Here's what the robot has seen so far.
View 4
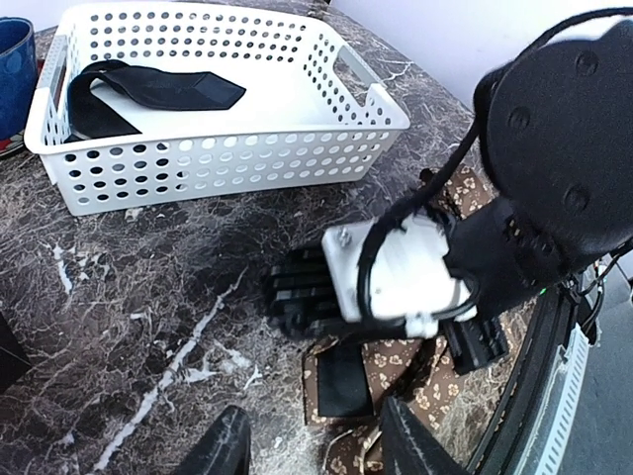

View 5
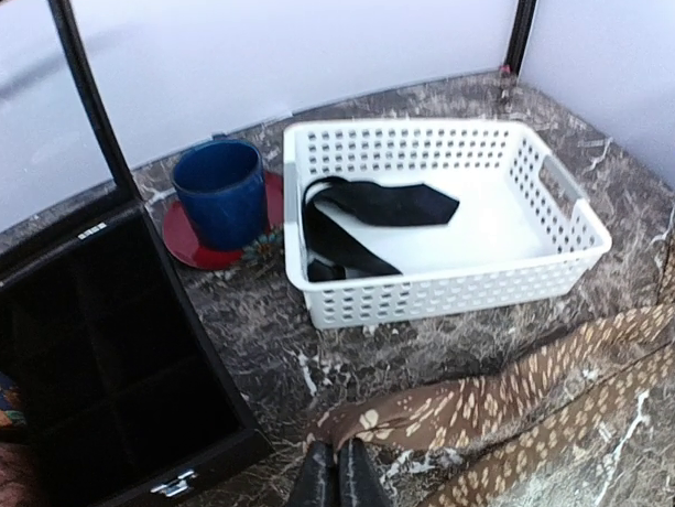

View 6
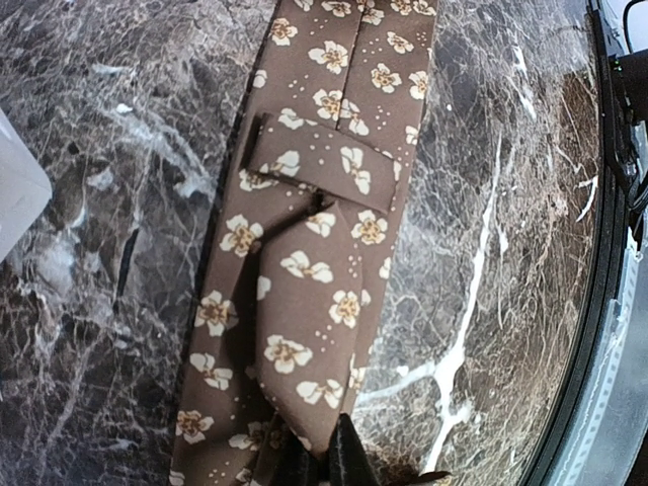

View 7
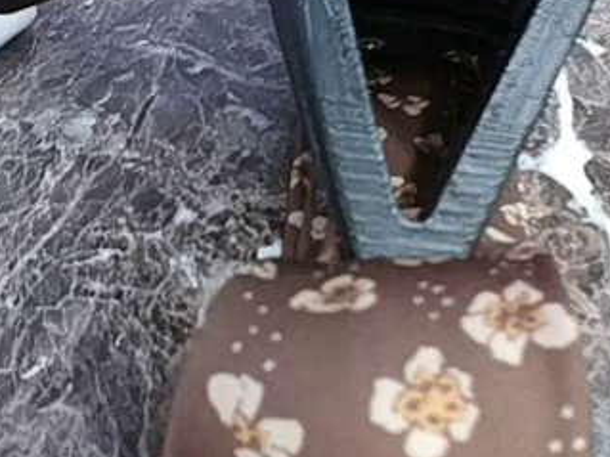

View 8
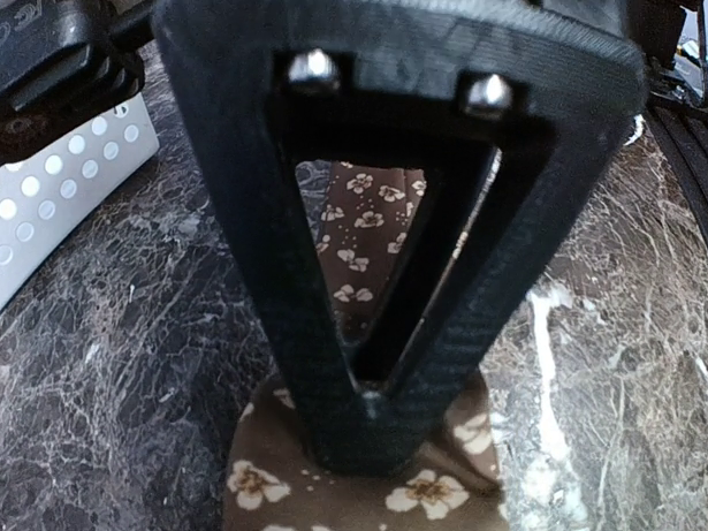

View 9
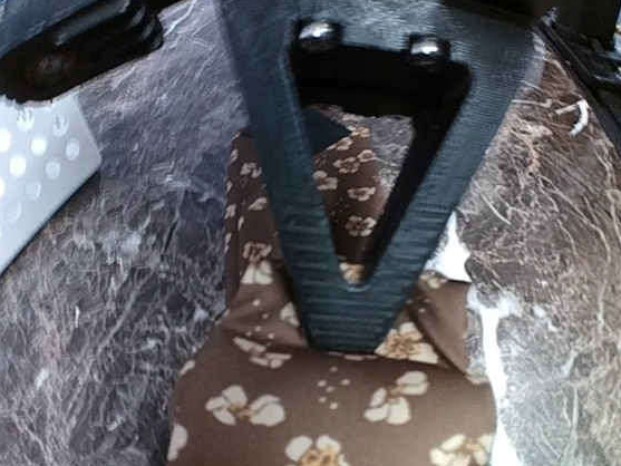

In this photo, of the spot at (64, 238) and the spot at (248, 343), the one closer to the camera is the spot at (248, 343).
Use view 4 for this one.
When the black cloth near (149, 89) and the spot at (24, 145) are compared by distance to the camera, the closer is the spot at (24, 145).
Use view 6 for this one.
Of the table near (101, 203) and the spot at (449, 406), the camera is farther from the spot at (449, 406).
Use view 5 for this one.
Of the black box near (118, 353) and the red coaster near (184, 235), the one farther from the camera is the red coaster.
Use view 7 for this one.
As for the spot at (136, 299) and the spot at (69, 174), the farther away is the spot at (69, 174).
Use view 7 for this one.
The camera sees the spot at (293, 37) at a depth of 110 mm.
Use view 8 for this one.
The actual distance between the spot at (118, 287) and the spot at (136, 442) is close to 67 mm.
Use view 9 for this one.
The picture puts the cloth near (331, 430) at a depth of 61 mm.
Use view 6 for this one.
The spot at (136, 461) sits 75 mm from the camera.
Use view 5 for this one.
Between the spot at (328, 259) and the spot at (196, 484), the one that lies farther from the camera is the spot at (328, 259).
